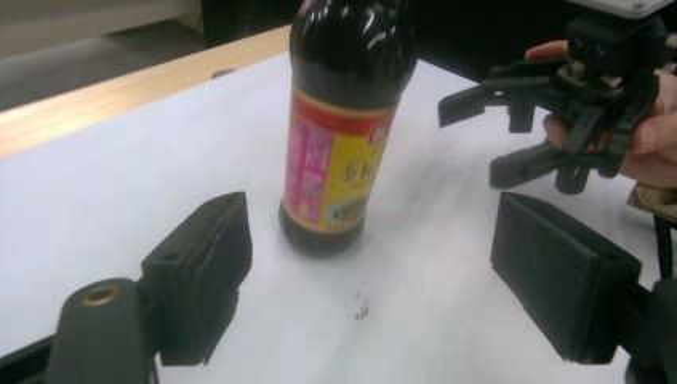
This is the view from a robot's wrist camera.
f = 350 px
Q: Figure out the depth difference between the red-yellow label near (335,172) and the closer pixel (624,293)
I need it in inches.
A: 5.3 in
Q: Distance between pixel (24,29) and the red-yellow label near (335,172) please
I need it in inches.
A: 57.8 in
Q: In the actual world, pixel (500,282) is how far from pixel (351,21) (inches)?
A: 9.0 in
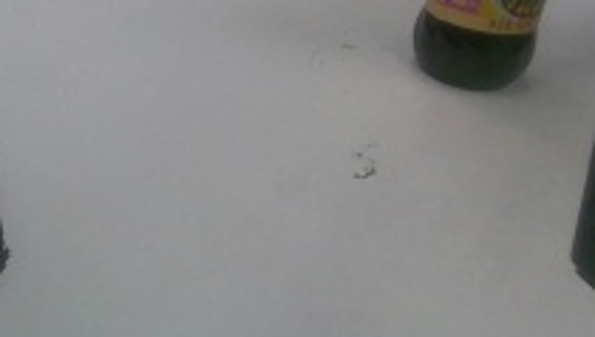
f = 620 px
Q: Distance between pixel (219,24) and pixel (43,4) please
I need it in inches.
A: 4.6 in
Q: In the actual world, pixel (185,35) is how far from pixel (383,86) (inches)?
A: 4.8 in
